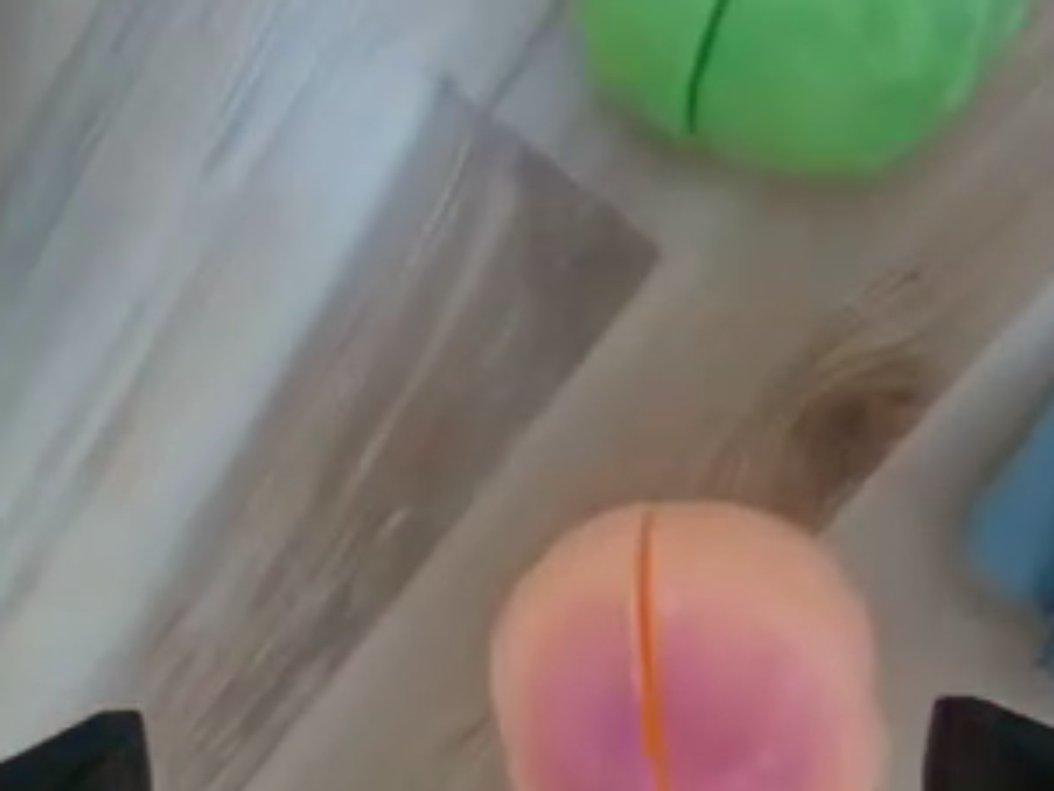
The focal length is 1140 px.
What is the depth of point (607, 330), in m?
0.166
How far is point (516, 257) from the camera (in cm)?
16.5
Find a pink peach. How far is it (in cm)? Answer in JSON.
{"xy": [684, 701], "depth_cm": 13.3}
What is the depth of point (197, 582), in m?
0.185
